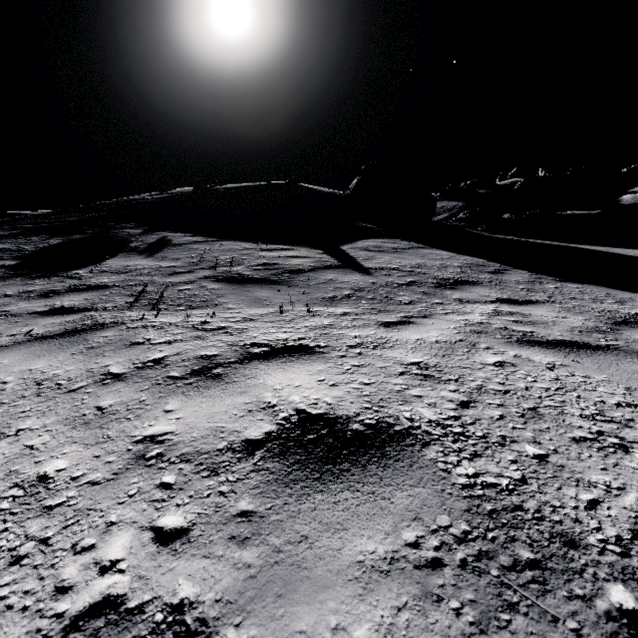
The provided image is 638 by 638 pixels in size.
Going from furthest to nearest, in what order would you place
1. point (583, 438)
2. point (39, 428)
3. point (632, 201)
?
point (632, 201) → point (39, 428) → point (583, 438)

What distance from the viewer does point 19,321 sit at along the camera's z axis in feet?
11.8

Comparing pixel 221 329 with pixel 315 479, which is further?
pixel 221 329

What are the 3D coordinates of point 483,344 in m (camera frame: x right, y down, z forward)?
(1.29, 0.20, 2.50)

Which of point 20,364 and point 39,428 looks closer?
point 39,428

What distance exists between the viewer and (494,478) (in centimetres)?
109

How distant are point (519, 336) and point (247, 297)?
10.4ft

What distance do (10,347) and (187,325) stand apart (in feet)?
4.83

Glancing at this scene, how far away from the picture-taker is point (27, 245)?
845 centimetres

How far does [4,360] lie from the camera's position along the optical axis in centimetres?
248

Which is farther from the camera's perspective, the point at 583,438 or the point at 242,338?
the point at 242,338

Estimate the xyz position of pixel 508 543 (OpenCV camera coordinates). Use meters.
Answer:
(0.53, 0.63, 0.89)

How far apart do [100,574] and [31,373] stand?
1.95m

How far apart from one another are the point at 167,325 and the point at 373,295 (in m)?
2.68

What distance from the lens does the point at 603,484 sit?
43.0 inches

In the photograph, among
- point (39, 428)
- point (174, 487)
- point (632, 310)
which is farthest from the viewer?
point (632, 310)

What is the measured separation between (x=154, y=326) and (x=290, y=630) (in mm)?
2829

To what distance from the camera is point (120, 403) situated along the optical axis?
168 cm

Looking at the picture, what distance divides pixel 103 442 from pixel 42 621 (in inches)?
27.8

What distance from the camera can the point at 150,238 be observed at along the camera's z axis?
8883 millimetres

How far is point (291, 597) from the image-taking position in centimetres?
79

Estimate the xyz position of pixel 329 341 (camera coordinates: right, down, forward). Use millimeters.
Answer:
(82, 176, 2508)

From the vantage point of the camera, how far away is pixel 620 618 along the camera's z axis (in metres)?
0.73
